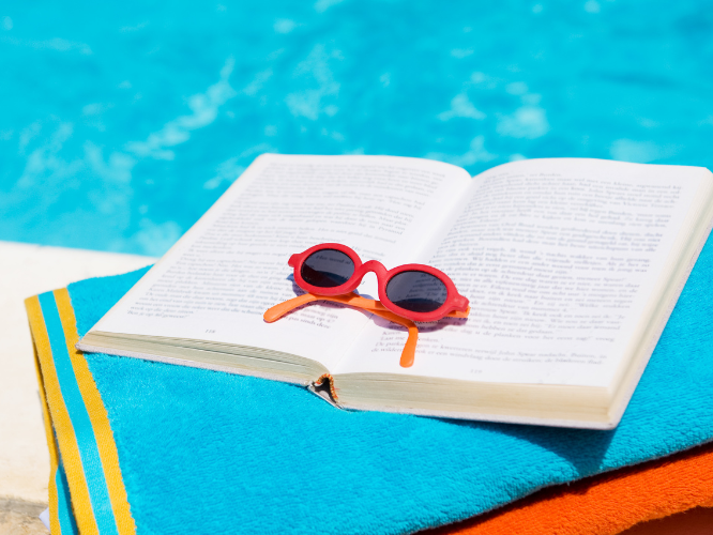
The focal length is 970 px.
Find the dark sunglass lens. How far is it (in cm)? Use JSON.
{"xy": [416, 291], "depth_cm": 56.5}
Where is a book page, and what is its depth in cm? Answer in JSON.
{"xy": [277, 231], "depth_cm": 68.0}
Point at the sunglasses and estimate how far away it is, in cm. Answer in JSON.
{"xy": [393, 290], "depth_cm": 57.3}
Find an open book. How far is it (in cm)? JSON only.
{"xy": [486, 234], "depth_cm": 61.9}
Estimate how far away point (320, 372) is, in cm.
56.2
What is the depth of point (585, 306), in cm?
54.2
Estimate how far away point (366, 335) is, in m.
0.577
